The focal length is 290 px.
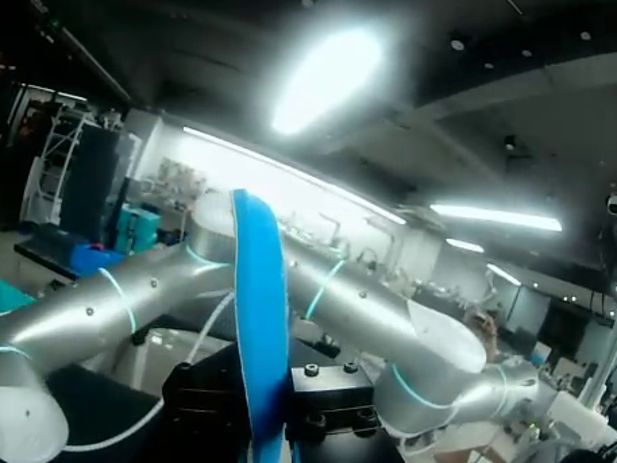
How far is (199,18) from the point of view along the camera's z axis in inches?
89.25

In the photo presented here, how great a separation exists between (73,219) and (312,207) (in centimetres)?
465.6

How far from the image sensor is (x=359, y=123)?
391.0 cm

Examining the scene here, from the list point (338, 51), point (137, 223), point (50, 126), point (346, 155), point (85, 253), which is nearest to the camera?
point (85, 253)

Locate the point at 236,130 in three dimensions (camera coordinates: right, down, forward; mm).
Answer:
(-1395, -2054, 5375)

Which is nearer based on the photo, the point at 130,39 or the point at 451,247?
the point at 130,39

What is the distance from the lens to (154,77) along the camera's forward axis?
4348 millimetres

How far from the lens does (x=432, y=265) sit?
5.728 m

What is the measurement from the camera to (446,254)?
5.787 metres

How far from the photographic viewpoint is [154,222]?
188.5 cm

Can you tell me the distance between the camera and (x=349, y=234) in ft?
19.386

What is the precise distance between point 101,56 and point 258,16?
2.985 metres

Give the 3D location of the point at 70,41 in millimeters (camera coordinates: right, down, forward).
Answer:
(-3335, -2907, 2357)

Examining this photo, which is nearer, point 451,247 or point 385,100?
point 385,100

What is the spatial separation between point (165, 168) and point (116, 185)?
4.277 metres

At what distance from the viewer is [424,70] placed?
2.405 metres

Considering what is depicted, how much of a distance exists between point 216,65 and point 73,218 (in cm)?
331.4

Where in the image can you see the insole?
(255, 309)
